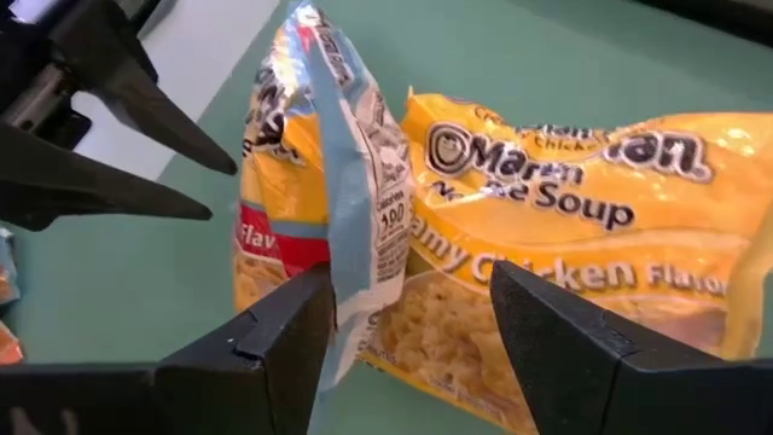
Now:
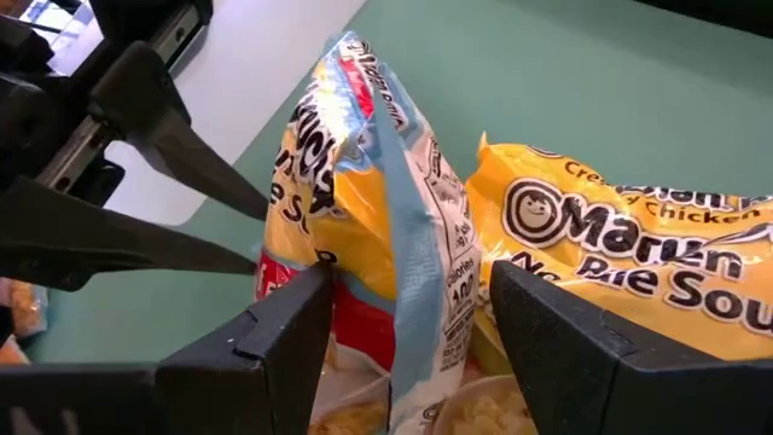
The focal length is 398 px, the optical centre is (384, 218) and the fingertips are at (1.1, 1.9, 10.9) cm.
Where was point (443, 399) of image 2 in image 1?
[384, 307]
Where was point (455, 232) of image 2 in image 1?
[383, 167]
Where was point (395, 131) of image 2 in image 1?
[338, 84]
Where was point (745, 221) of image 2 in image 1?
[601, 147]
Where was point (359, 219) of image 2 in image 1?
[305, 155]
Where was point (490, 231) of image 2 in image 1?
[416, 167]
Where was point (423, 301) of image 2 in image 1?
[354, 222]
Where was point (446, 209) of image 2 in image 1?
[380, 150]
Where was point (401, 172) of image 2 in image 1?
[337, 115]
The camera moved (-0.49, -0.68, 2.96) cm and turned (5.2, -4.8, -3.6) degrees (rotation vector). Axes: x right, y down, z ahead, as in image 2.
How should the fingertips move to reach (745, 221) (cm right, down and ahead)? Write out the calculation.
Match in image 1: (601, 147)
Lens distortion: small
Without the rotation = (601, 147) rotated by (-5.2, 4.8, 3.6) degrees = (647, 196)
Disparity in x = 647 - 745 = -98 px
Pixels from centre = 647 - 384 = 263 px
Depth = (focal length * move right - pixels from centre * move ahead) / disparity = (398 * (-0.49) - 263 * 2.96) / (-98) = (-195.02 - 778.48) / (-98) = -973.5 / (-98) = 9.9 cm
Right of the camera: about 9.2 cm
Down from the camera: about 0.1 cm
From the fingertips = (right, down, depth) - fingertips = (9.2, 0.1, 9.9) - (1.1, 1.9, 10.9) = (8.1, -1.8, -1.0) cm
Between the fingers? no
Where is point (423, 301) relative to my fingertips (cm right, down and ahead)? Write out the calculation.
Match in image 1: (354, 222)
Lens distortion: small
Without the rotation = (354, 222) rotated by (-5.2, 4.8, 3.6) degrees = (386, 257)
Disparity in y = 257 - 301 = -44 px
Pixels from centre = 257 - 218 = 39 px
Depth = (focal length * move down - pixels from centre * move ahead) / disparity = (398 * (-0.68) - 39 * 2.96) / (-44) = (-270.64 - 115.44) / (-44) = -386.08 / (-44) = 8.8 cm
Right of the camera = (x - centre x) * depth / focal length = (423 - 384) * 8.8 / 398 = 0.9 cm
Down from the camera = (y - centre y) * depth / focal length = (301 - 218) * 8.8 / 398 = 1.8 cm
From the fingertips = (right, down, depth) - fingertips = (0.9, 1.8, 8.8) - (1.1, 1.9, 10.9) = (-0.2, -0.1, -2.1) cm
Between the fingers? yes
